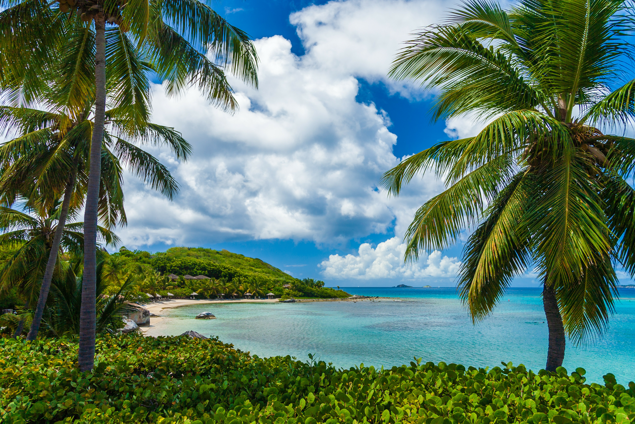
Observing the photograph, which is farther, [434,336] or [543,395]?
[434,336]

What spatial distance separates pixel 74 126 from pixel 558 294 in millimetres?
10637

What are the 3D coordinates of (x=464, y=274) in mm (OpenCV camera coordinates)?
(2497, 1059, 5492)

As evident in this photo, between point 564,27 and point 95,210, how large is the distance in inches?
288

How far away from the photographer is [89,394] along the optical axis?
9.62 feet

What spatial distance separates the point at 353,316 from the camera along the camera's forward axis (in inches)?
1415

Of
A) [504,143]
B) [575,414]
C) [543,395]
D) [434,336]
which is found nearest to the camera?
[575,414]

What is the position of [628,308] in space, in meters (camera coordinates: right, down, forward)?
(50.17, 15.49, 52.12)

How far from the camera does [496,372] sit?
10.2ft

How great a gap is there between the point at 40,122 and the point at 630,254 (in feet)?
42.1

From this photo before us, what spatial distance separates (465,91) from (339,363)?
1182 cm

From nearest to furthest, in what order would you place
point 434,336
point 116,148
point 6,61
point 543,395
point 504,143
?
1. point 543,395
2. point 504,143
3. point 6,61
4. point 116,148
5. point 434,336

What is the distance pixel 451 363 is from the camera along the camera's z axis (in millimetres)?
2938

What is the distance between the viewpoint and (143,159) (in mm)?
8742

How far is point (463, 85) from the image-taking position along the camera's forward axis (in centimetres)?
549

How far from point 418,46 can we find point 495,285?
403 cm

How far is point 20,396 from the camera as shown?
284cm

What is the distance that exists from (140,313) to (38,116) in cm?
1643

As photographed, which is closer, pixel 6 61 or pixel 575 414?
pixel 575 414

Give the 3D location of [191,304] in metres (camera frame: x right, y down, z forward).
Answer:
(-16.54, 12.10, 42.44)

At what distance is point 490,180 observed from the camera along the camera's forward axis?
472 centimetres

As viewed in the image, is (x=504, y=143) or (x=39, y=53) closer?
(x=504, y=143)

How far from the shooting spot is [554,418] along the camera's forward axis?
199 cm
